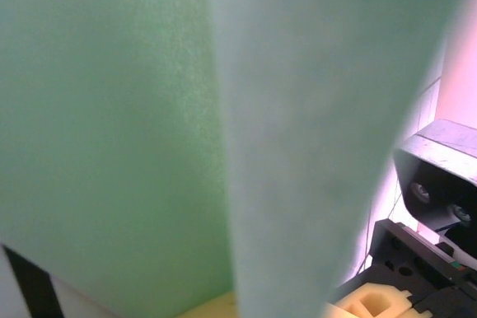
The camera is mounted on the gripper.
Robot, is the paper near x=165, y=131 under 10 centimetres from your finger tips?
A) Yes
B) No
A)
